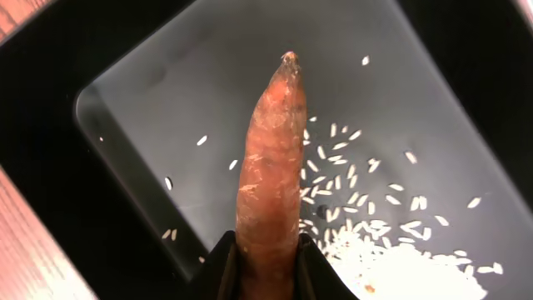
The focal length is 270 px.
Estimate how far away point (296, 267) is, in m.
0.083
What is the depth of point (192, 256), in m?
0.146
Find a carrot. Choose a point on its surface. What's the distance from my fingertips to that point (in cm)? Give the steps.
Where the fingertips would meet: pixel (264, 246), depth ≈ 9.5 cm
Carrot: pixel (269, 184), depth ≈ 8.1 cm
Forward = object depth - fingertip depth = 8.1 - 9.5 = -1.4 cm
Right of the fingertips ≈ 0.2 cm
Down from the fingertips ≈ -2.4 cm
Straight-line distance = √(forward² + right² + down²) = √((-1.4)² + 0.2² + (-2.4)²) = 2.8 cm
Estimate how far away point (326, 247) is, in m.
0.137
